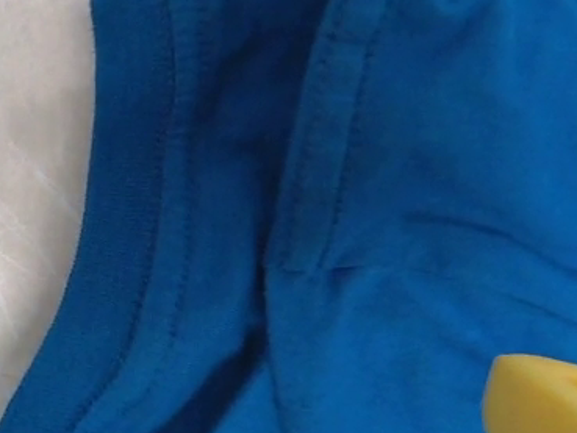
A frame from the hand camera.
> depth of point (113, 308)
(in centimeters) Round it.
13cm
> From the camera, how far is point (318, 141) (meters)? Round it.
0.13m
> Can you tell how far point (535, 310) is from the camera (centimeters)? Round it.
16cm
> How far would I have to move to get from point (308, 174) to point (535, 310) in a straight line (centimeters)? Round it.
7cm
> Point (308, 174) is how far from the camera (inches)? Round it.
5in
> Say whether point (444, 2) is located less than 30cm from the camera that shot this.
yes
